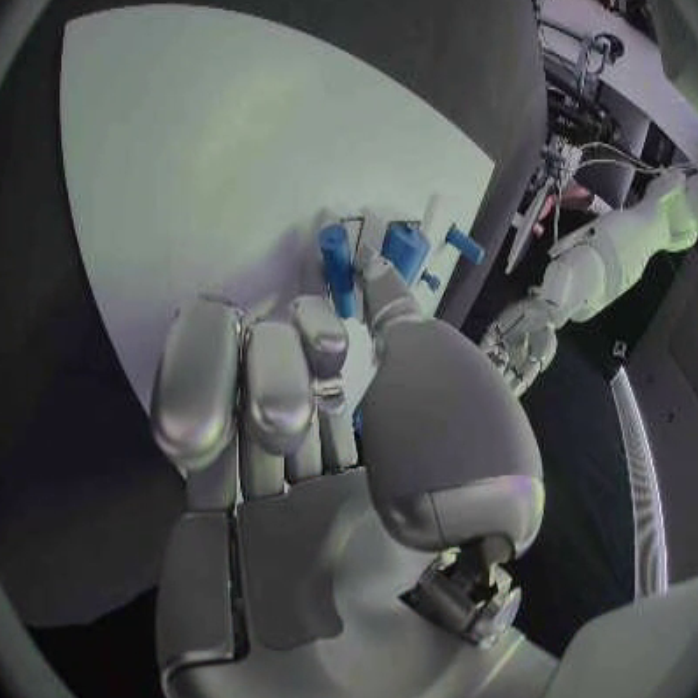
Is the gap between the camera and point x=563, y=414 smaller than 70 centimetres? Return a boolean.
False
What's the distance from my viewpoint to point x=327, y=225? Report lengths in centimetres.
12.8 centimetres
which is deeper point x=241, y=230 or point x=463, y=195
Point x=463, y=195
